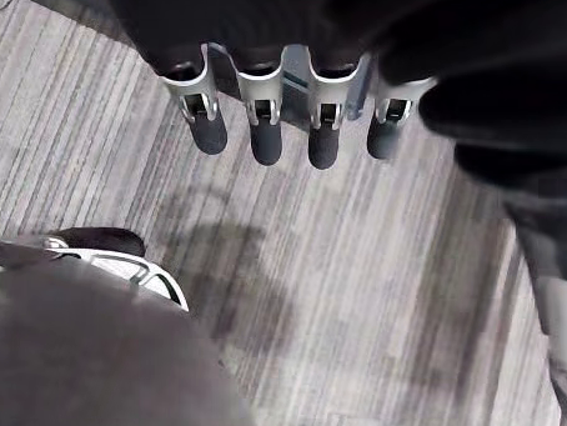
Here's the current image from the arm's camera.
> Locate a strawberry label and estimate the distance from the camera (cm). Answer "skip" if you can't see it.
skip
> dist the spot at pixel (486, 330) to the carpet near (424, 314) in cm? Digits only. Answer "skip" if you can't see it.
15.2
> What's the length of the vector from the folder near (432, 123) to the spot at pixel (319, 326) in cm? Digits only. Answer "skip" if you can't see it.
skip
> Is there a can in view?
No
